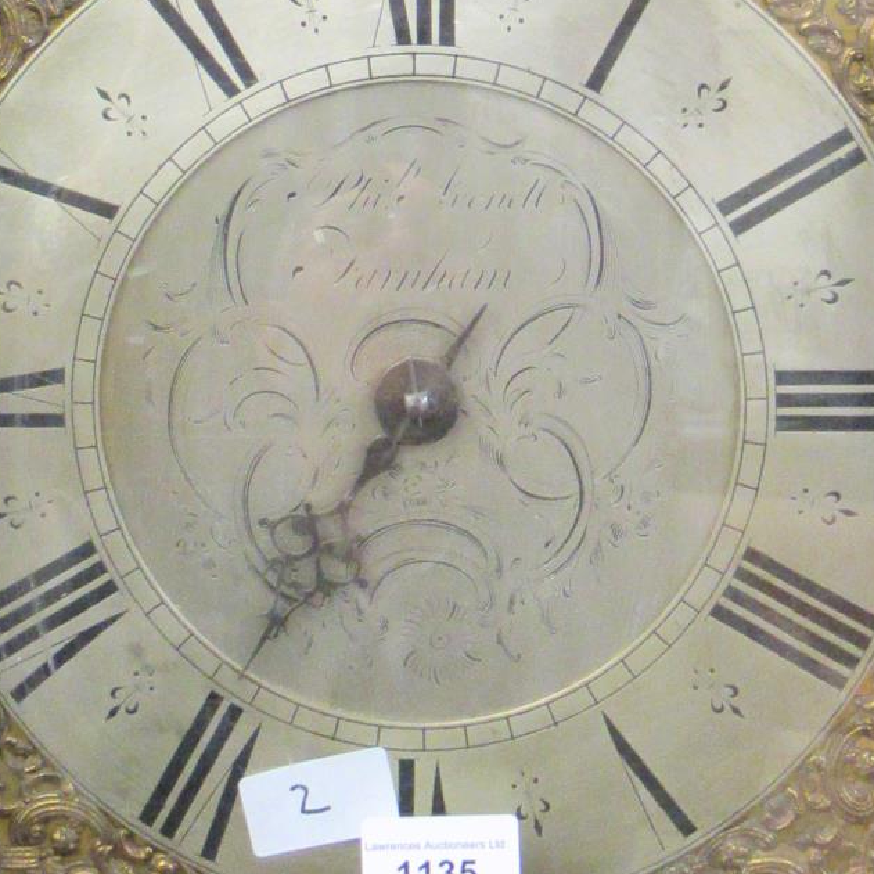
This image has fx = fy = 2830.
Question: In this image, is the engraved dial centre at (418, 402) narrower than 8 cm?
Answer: no

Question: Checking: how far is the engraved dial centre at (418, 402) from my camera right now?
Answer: 74.5 cm from the camera.

